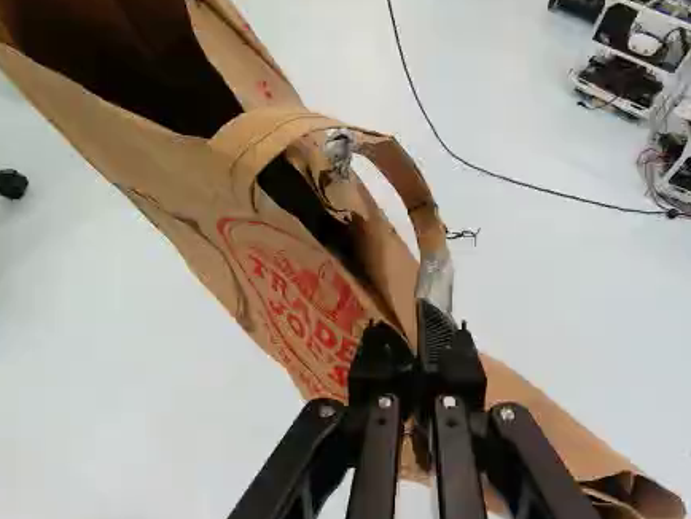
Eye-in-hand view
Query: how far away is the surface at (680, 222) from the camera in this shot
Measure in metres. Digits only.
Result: 1.54
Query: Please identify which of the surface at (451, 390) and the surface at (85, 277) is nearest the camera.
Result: surface at (451, 390)
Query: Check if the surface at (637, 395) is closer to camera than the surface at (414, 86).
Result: Yep.
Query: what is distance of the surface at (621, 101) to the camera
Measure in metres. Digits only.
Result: 2.12
